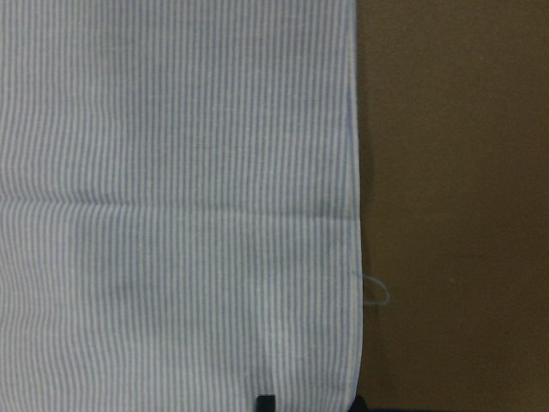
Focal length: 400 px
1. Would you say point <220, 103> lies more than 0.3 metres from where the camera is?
No
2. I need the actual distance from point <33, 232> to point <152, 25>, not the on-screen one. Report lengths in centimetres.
About 9.3 centimetres.
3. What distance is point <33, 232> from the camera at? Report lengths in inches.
Close to 6.1 inches.
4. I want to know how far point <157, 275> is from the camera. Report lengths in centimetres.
Point <157, 275> sits about 15.5 centimetres away.
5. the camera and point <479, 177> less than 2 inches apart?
No
